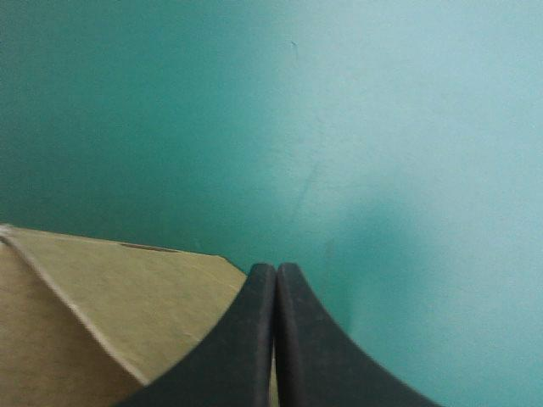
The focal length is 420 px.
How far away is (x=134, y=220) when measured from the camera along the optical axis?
31.9 centimetres

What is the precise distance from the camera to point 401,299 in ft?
0.88

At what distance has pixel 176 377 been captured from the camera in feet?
0.22

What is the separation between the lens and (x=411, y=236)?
269mm

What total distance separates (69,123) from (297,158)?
190mm

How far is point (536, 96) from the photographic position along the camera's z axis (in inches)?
10.11

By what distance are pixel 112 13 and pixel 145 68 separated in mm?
57

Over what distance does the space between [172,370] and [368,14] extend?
276 mm

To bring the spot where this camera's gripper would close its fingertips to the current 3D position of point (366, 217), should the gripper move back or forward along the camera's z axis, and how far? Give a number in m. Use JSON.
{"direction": "forward", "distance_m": 0.155}

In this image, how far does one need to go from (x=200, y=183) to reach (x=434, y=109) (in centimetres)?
16.9

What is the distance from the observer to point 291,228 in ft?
0.95

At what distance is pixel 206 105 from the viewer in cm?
31.3

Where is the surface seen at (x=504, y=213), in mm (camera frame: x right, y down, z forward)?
(141, 18, 256)

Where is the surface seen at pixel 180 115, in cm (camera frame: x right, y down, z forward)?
(-6.8, -5.2, 31.8)

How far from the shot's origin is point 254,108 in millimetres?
304

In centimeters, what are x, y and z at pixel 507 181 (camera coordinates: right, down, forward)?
(14.4, -0.2, 25.7)

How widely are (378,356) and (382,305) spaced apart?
0.03 m

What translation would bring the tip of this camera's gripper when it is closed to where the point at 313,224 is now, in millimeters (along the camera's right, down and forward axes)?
(28, -4, 164)

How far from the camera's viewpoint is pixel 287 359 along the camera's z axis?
3.21 inches

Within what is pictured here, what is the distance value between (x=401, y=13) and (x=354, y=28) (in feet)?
0.10

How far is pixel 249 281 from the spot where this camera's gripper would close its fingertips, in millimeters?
20

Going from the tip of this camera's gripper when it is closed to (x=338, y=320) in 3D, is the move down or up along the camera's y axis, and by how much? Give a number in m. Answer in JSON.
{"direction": "down", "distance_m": 0.058}
